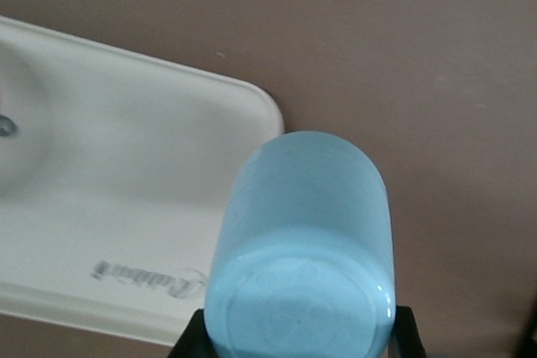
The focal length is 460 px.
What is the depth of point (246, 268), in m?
0.130
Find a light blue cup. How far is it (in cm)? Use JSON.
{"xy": [299, 304], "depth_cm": 13.3}
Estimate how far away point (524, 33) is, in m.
0.340
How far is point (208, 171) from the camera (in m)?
0.346
